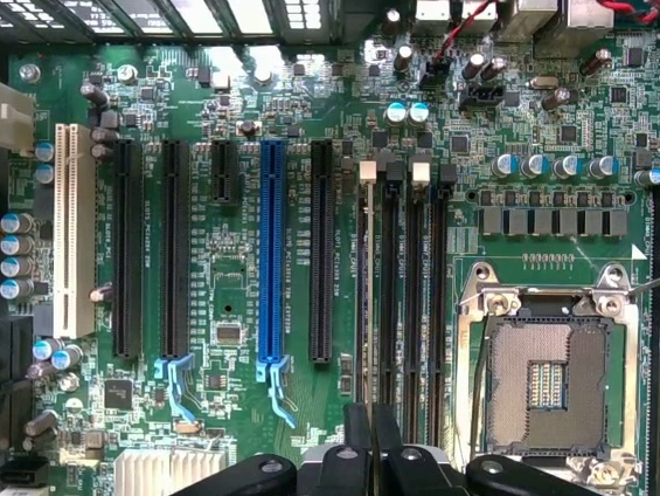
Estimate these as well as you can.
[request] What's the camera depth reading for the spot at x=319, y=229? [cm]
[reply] ~19.2 centimeters.
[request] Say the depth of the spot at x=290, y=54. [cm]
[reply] ~19.5 centimeters.
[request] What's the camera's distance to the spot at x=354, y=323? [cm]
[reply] ~19.5 centimeters.
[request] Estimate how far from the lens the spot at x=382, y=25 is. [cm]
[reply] ~19.1 centimeters.
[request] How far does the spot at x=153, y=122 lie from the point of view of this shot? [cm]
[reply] ~19.6 centimeters.
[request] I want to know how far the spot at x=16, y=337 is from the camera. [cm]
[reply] ~18.8 centimeters.
